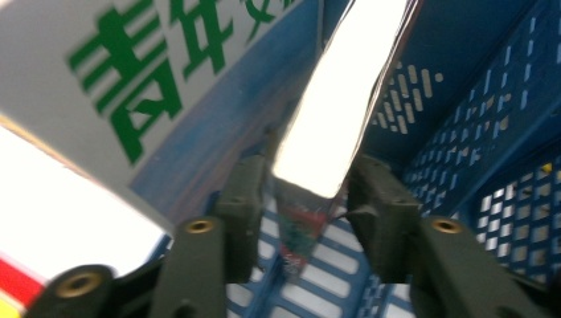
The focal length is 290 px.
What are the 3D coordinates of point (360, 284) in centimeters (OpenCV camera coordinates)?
(7.8, 12.1, 27.7)

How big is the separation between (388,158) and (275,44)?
0.686 ft

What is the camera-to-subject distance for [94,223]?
1.018 feet

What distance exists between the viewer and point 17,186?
1.086 ft

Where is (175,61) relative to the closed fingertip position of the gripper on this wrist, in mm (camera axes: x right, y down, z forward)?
(-53, -48, 9)

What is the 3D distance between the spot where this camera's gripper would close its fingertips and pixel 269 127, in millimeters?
126

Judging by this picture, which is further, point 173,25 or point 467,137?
point 467,137

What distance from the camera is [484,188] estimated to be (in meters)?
0.30

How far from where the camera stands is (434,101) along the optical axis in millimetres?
243

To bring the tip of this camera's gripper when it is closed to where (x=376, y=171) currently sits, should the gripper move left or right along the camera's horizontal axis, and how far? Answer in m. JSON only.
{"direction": "right", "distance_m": 0.021}

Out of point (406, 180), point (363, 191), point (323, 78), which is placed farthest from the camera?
point (406, 180)

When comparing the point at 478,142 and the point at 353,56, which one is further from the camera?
the point at 478,142

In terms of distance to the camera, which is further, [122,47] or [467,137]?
[467,137]

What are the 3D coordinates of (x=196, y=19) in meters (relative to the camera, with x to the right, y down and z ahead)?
(-0.036, -0.060, 0.122)

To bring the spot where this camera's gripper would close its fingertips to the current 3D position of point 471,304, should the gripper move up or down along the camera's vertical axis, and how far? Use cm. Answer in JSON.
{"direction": "down", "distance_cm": 1.8}

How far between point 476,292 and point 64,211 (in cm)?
38.4

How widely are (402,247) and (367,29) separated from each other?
2.24 inches

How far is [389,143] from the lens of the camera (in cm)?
31.4

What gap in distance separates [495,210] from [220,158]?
10.15 inches

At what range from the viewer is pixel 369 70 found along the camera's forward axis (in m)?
0.07

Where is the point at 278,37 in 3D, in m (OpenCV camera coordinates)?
(-0.001, -0.078, 0.184)

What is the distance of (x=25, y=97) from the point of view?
0.08 metres

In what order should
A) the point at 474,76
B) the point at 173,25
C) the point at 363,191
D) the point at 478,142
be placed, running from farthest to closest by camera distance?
the point at 474,76 > the point at 478,142 > the point at 173,25 > the point at 363,191

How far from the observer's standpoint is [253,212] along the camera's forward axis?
0.242 feet

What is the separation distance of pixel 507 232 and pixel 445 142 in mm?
101

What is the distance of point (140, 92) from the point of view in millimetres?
113

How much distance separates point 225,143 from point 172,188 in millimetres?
45
